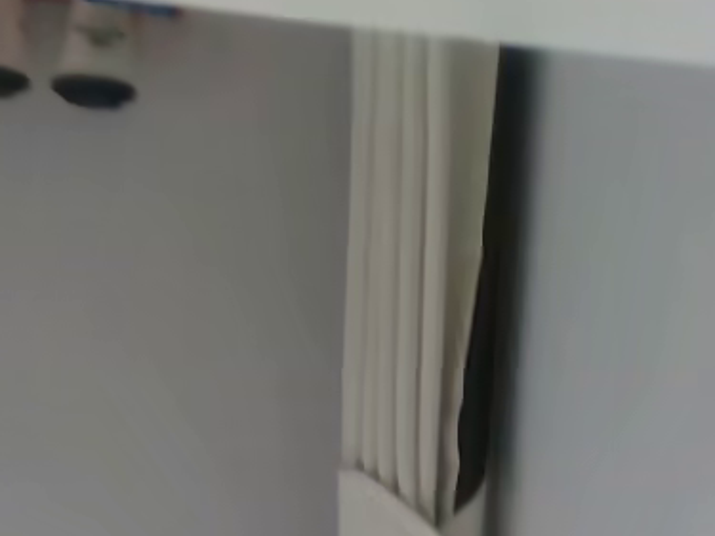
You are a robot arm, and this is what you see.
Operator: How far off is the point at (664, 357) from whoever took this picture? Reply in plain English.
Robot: The point at (664, 357) sits 2.4 feet from the camera.
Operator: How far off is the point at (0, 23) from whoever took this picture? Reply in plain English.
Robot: The point at (0, 23) sits 4.0 feet from the camera.
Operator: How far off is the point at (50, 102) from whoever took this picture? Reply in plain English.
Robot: The point at (50, 102) sits 4.1 feet from the camera.
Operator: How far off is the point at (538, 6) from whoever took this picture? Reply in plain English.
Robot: The point at (538, 6) sits 1.5 feet from the camera.
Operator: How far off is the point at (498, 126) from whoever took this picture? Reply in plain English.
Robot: The point at (498, 126) sits 3.7 feet from the camera.
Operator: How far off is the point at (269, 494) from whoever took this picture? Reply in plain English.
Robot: The point at (269, 494) sits 4.1 feet from the camera.
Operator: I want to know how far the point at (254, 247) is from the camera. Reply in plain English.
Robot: From the look of it, the point at (254, 247) is 4.1 feet from the camera.
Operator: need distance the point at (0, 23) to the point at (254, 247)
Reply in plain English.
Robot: The Euclidean distance from the point at (0, 23) to the point at (254, 247) measures 1.1 feet.
